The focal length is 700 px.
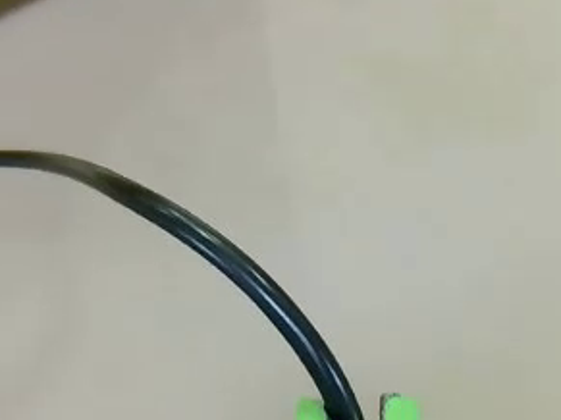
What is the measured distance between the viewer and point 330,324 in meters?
0.439

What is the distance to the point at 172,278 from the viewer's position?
45.3 centimetres

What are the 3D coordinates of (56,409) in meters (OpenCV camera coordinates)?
(-0.155, 0.134, 0.449)

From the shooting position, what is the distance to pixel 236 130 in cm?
46.2

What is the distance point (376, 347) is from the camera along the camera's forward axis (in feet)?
1.423

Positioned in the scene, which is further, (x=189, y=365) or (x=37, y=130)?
(x=37, y=130)

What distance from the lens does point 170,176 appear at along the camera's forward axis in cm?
46.2

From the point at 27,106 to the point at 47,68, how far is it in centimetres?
3.1

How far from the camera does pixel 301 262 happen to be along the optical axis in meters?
0.446

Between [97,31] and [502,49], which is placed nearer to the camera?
[502,49]

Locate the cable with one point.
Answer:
(180, 224)

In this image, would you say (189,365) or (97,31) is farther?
(97,31)

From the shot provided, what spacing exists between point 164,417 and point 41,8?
0.307 metres

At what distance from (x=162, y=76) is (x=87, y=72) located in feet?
0.185

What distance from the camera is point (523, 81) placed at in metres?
0.447

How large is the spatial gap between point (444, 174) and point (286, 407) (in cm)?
18.2

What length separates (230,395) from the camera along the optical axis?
43.9 centimetres

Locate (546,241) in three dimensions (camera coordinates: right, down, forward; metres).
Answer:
(0.173, 0.020, 0.432)
